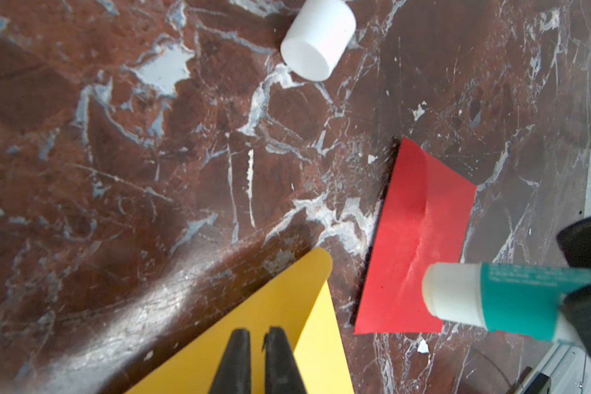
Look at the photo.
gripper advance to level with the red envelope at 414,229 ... 9.4 centimeters
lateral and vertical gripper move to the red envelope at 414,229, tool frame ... 9.8 centimeters right, 3.0 centimeters down
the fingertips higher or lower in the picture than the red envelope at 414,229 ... lower
